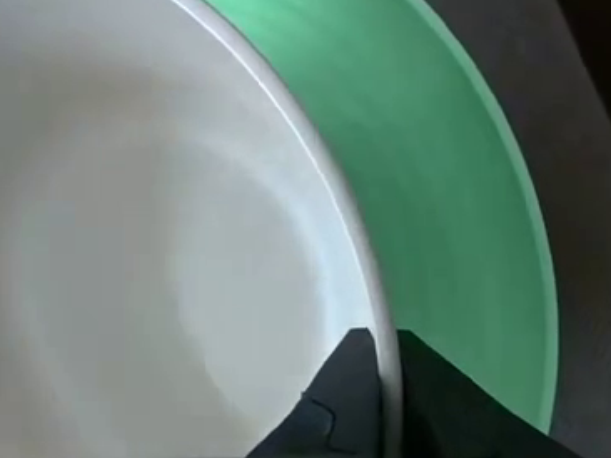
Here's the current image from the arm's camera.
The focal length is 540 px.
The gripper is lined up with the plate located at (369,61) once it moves 0.3 cm to the left and 5.7 cm up.
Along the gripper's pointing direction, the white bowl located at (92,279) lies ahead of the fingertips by 5.4 cm.
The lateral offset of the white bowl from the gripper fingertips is 8.6 cm to the left.
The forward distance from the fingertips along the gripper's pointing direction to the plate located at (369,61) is 4.8 cm.
